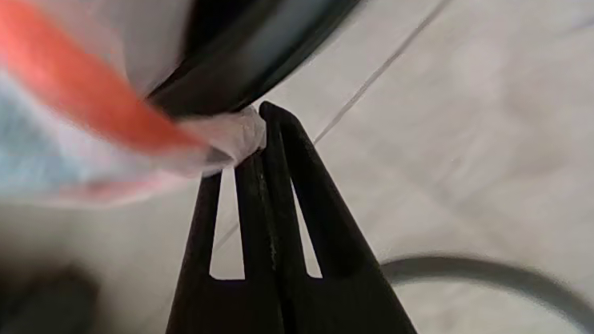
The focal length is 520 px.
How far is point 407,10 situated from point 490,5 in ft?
0.16

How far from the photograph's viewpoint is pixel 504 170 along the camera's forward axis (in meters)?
0.39

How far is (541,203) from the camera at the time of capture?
1.289 ft

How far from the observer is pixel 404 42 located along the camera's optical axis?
355 mm

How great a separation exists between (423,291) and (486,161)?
0.420ft

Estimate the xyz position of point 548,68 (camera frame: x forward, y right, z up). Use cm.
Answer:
(34.8, 15.5, 6.2)

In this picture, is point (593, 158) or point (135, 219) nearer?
point (593, 158)

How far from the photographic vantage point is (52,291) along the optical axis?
48.2 centimetres

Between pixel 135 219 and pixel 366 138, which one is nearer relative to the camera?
pixel 366 138

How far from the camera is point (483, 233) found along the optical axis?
16.33 inches

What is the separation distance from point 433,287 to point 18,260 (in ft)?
1.43

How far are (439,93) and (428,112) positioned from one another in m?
0.01

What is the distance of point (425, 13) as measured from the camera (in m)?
0.34

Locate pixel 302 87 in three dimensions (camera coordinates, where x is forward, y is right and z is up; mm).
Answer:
(385, 2, 59)

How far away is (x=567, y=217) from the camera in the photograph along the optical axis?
0.39 meters

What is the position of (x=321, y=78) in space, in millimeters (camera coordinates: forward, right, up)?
(378, 16, 64)

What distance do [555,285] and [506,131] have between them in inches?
5.17

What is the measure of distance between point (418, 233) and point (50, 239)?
1.213ft

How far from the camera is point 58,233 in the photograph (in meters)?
0.52

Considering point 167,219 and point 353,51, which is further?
point 167,219

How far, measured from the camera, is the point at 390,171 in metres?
0.40
